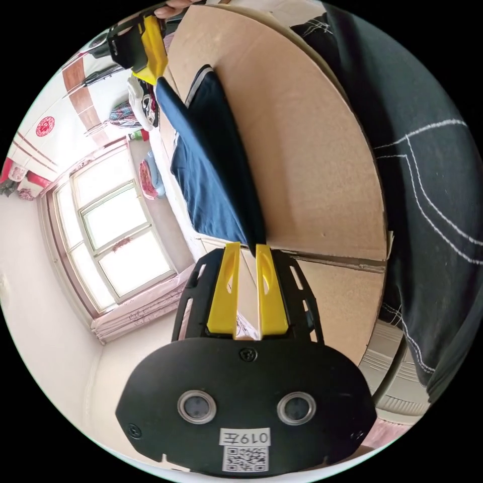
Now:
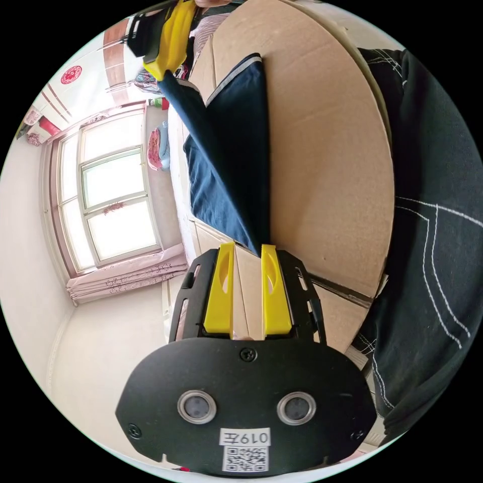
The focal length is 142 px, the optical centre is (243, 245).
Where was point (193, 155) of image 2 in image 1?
[181, 175]
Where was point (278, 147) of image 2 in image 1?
[251, 142]
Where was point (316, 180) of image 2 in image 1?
[292, 160]
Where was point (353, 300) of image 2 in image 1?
[365, 269]
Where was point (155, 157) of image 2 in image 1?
[150, 187]
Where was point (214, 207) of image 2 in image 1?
[211, 217]
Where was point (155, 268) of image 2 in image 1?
[174, 293]
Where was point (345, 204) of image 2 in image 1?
[326, 173]
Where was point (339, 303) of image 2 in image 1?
[353, 276]
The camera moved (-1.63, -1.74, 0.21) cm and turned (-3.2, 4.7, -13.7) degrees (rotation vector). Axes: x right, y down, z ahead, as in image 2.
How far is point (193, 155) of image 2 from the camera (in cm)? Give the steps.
Same point in image 1: (181, 175)
Lens distortion: too large to triangulate
Estimated depth: about 38.4 cm
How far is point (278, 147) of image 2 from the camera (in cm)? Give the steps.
Same point in image 1: (251, 142)
Lens distortion: too large to triangulate
Estimated depth: about 17.3 cm
